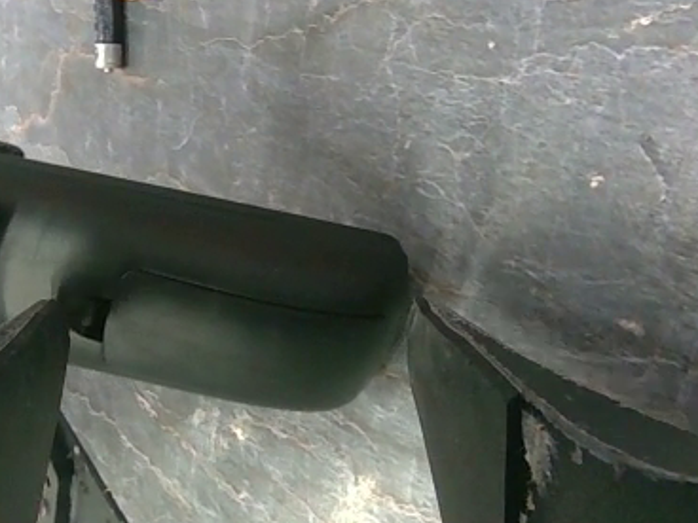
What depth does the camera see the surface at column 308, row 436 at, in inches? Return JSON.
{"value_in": 8.2}
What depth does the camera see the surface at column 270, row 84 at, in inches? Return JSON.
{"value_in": 7.9}
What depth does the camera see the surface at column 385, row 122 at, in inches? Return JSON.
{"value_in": 6.7}
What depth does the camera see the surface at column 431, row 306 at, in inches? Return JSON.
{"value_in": 5.6}
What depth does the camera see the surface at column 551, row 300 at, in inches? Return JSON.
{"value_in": 5.8}
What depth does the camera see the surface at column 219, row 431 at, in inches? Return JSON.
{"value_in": 9.6}
